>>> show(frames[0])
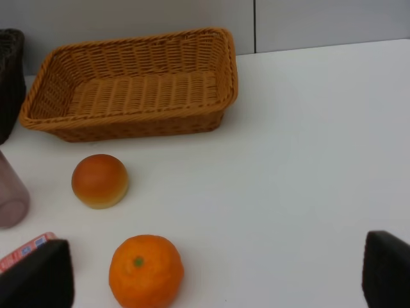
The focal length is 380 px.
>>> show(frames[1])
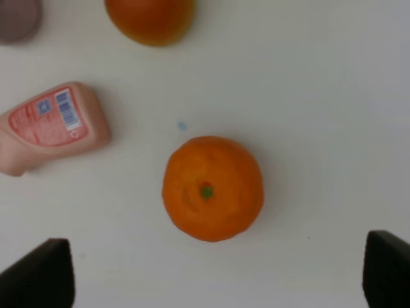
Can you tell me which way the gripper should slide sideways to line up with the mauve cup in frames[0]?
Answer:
left
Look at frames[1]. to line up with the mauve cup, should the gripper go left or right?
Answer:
left
